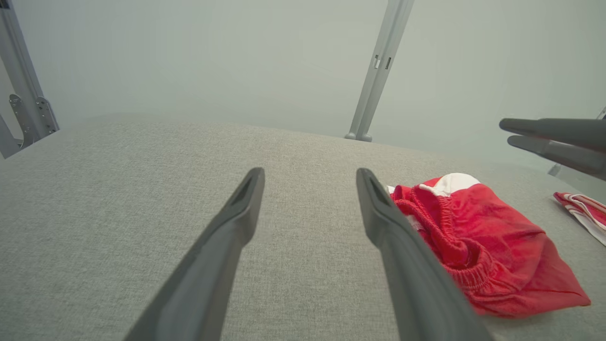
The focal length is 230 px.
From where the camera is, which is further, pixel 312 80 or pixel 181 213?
pixel 312 80

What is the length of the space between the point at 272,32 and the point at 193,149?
443 millimetres

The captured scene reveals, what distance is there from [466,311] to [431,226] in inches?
6.88

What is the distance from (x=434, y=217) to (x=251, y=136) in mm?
282

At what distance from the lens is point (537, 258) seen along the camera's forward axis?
183mm

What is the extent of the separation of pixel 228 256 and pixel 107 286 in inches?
6.38

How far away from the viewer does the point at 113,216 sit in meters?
0.208

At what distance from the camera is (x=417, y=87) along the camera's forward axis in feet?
2.314

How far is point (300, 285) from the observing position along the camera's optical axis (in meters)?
0.189

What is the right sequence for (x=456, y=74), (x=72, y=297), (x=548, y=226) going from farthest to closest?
1. (x=456, y=74)
2. (x=548, y=226)
3. (x=72, y=297)

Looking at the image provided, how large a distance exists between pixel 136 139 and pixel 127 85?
1.443 feet

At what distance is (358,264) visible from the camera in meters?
0.215

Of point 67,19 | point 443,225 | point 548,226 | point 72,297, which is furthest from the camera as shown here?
point 67,19

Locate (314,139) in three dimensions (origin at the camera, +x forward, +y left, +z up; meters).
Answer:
(0.416, -0.020, 0.045)

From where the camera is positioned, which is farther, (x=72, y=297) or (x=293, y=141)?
(x=293, y=141)

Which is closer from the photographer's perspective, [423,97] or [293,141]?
[293,141]

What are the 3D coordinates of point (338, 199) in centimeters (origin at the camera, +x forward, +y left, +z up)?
(28.1, -4.3, -4.3)

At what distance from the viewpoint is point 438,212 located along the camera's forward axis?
230 mm

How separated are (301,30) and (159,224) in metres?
0.588

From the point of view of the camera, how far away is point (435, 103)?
0.736 m

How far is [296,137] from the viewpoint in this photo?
1.339 ft

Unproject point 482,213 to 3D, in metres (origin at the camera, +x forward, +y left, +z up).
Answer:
(0.230, -0.182, -0.051)

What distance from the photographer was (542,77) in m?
0.692
